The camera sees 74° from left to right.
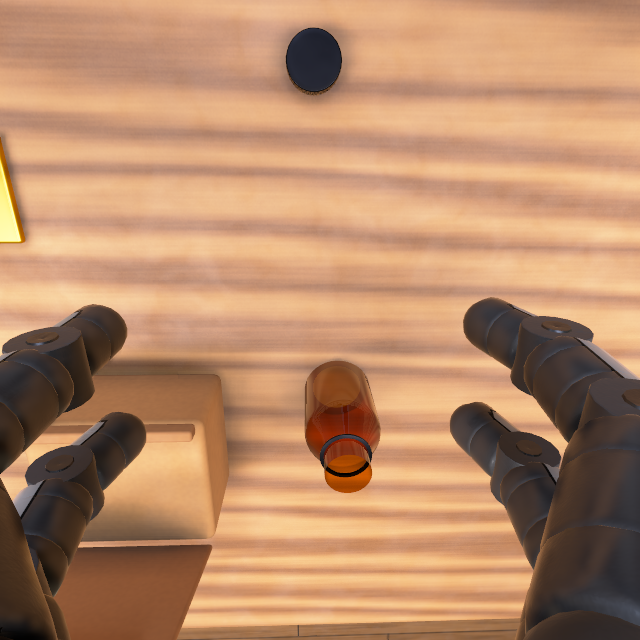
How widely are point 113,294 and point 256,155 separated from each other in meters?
0.184

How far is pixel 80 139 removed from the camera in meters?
0.347

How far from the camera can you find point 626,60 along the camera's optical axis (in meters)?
0.339

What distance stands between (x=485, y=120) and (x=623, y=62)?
0.113 m

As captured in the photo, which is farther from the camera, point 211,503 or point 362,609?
point 362,609

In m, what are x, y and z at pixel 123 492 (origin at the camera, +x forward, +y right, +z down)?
(0.367, -0.170, 0.149)

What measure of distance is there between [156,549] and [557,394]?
1.318ft

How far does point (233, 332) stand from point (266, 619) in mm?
414

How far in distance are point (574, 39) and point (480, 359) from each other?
280 millimetres

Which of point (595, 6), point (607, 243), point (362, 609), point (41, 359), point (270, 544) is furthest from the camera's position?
point (362, 609)

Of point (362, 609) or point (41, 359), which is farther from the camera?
point (362, 609)

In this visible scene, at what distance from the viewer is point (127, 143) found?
34.9cm

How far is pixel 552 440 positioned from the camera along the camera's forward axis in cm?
47.3

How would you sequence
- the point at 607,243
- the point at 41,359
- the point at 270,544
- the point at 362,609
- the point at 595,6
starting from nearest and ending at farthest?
1. the point at 41,359
2. the point at 595,6
3. the point at 607,243
4. the point at 270,544
5. the point at 362,609

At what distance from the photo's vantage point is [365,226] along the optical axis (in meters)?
0.380

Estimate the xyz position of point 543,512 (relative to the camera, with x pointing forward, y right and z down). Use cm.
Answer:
(9.9, 5.2, 4.5)

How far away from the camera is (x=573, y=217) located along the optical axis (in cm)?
38.3

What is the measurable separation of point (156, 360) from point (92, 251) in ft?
0.384

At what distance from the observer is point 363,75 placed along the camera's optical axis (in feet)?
1.105

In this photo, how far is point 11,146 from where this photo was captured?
0.347 m

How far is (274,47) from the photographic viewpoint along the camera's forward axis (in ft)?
1.076

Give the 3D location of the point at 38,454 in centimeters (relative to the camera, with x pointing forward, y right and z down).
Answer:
(35.0, -23.2, 11.1)

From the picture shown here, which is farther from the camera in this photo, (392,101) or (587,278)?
(587,278)
